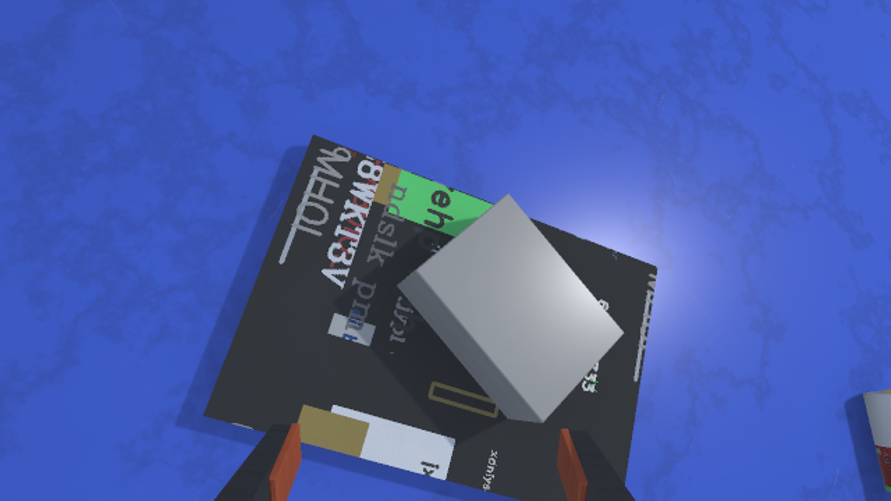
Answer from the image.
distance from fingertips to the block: 8 centimeters.
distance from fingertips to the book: 9 centimeters.
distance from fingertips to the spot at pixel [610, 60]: 25 centimeters.
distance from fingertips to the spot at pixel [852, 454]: 28 centimeters.
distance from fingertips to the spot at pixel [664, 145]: 24 centimeters.
